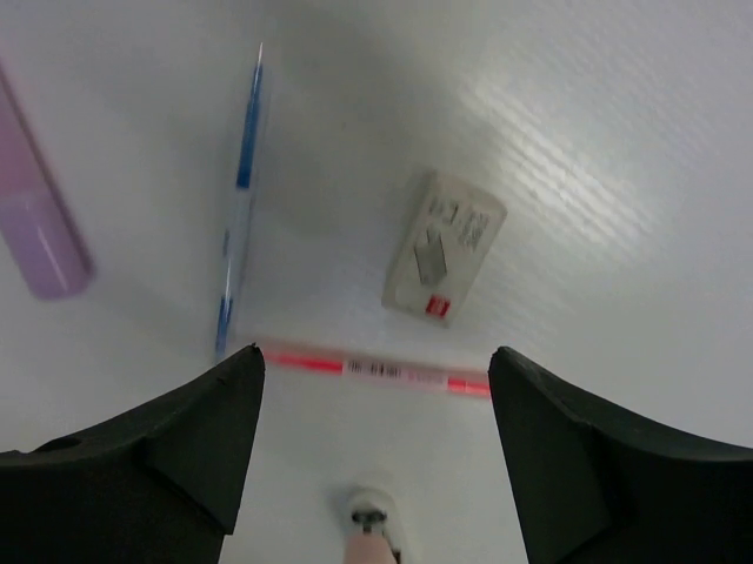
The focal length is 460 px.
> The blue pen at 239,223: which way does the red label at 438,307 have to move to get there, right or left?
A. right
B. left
B
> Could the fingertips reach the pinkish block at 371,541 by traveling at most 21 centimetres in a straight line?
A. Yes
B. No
A
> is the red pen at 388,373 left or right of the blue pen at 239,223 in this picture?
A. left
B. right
B
